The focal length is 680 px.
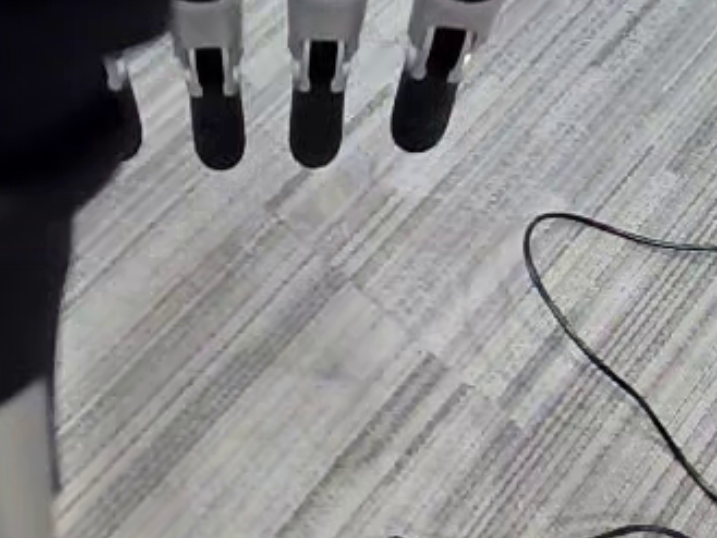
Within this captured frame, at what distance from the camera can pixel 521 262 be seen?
63.7cm

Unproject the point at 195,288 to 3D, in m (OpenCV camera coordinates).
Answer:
(-0.141, 0.017, 0.576)

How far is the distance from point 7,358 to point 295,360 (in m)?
0.50

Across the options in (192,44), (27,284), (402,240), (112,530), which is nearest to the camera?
(27,284)

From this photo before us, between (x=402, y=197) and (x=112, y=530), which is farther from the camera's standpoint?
(x=402, y=197)

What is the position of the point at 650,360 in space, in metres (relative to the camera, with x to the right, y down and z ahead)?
(0.259, 0.083, 0.628)

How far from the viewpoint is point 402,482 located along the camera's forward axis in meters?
0.56

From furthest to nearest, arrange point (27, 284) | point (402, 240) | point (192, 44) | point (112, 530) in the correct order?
point (402, 240), point (112, 530), point (192, 44), point (27, 284)

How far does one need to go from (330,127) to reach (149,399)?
0.41 m

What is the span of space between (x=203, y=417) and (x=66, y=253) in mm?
495

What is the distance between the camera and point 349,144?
646 millimetres

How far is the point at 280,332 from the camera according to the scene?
1.893 feet

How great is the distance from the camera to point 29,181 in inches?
2.52

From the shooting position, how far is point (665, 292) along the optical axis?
651mm

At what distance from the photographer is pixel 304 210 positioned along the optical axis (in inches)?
24.26

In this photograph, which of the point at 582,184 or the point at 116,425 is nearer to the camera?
the point at 116,425

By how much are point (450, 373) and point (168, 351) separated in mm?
241

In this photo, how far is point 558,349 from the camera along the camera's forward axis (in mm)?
617

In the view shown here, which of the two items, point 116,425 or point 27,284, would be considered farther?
point 116,425

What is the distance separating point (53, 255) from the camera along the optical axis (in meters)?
0.07

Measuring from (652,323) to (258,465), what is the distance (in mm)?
377

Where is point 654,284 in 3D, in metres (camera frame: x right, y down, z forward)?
(0.271, 0.015, 0.652)

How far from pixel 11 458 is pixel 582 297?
0.61m
